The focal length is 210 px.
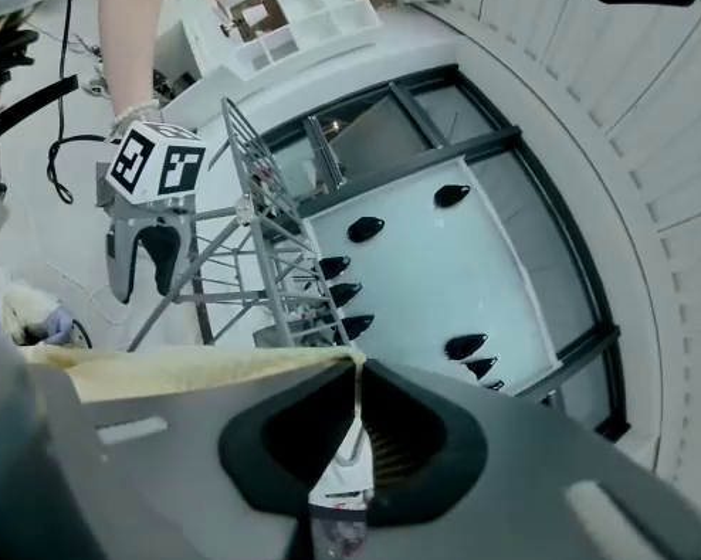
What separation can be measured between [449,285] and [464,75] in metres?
1.958

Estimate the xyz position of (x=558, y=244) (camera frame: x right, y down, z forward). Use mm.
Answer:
(1528, -222, 1182)

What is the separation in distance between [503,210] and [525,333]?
2.853ft

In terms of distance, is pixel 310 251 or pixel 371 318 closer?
pixel 310 251

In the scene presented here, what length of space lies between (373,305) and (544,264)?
49.32 inches

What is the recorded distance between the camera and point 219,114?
1408 millimetres

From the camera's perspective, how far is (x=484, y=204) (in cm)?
126.1

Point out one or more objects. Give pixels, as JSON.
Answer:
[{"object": "cloth", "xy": [180, 370]}]

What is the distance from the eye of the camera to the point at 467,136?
1.389 m

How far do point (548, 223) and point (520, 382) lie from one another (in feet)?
3.777

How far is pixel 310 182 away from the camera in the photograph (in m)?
1.701

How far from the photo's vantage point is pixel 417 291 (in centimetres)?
130.6

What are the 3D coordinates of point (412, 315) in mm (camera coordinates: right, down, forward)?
(379, 224, 1299)

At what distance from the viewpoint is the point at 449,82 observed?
1.451 meters

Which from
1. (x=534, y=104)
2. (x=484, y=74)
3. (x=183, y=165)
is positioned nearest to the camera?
(x=183, y=165)

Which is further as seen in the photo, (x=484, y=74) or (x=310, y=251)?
(x=484, y=74)

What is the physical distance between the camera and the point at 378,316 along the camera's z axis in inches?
52.75

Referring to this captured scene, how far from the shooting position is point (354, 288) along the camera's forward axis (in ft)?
4.444
